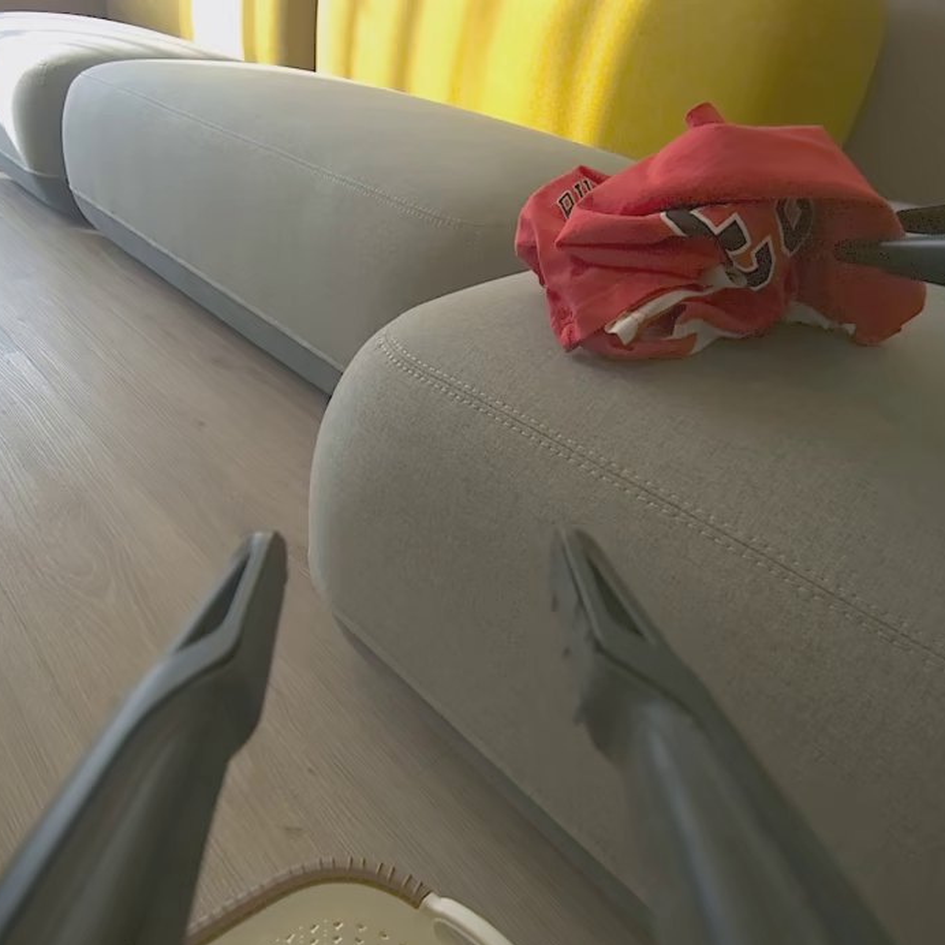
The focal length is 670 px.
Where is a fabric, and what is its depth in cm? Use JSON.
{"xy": [675, 250], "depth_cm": 37.5}
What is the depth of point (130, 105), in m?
1.171
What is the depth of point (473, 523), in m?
0.414
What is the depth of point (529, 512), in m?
0.387
